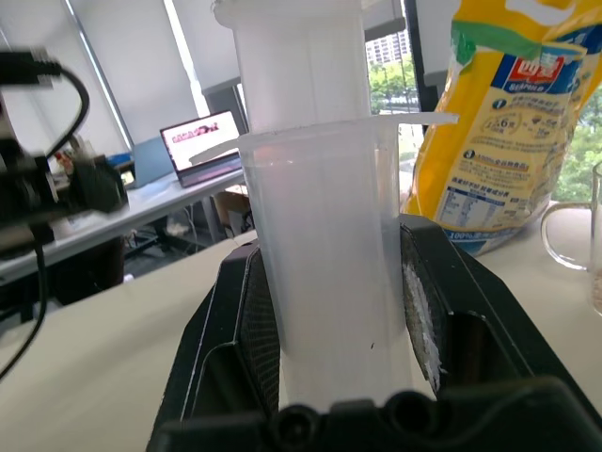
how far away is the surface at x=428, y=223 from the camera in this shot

79mm

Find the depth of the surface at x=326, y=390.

90mm

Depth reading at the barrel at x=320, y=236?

79mm

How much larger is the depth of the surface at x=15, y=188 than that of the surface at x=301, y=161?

123mm

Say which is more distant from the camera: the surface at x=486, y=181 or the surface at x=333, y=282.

the surface at x=486, y=181

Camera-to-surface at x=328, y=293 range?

83mm

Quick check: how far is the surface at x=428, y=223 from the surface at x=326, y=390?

47mm

